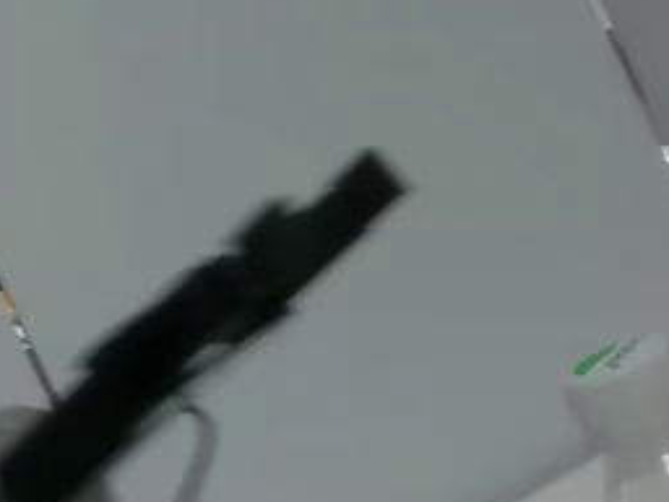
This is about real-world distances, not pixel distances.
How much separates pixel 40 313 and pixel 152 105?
0.438 ft

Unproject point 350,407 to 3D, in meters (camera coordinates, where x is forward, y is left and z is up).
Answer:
(0.927, -0.009, -0.091)

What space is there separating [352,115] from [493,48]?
0.329ft

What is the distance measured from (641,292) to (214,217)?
27.4 centimetres

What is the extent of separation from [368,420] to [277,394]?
0.189 feet

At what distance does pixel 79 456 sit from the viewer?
52.8cm

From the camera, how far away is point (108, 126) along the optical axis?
886 mm

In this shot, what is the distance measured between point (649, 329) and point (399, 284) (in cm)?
16.5

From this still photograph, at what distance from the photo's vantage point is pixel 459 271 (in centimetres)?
95.0

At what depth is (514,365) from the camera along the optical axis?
95.9 centimetres

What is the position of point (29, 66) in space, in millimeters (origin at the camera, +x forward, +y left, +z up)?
(873, 171, 103)

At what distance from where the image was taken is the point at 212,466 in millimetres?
904

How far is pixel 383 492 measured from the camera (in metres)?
0.932

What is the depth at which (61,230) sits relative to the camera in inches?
34.53

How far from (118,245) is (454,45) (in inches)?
9.39

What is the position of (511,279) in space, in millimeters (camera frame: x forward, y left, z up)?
(960, -107, -17)

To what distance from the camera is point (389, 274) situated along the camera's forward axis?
0.937 metres

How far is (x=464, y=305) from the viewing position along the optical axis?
37.42 inches
